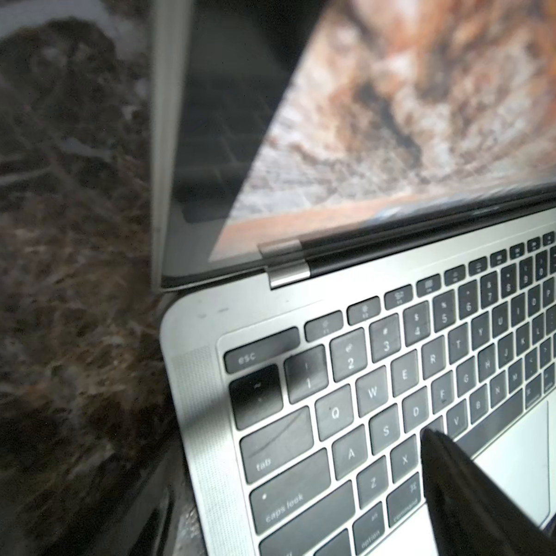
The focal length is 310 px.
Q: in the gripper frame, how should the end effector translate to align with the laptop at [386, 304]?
right: 1.4 inches, then up: 0.6 inches

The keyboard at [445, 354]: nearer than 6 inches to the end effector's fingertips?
yes

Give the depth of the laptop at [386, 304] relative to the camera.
5.2 inches

